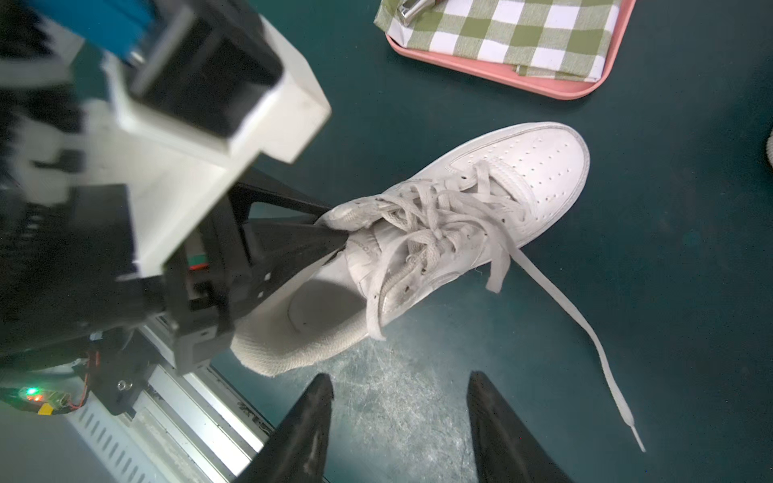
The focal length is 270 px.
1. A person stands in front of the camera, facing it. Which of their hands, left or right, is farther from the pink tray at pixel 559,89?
right
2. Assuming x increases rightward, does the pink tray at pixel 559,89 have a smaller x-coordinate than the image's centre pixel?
no
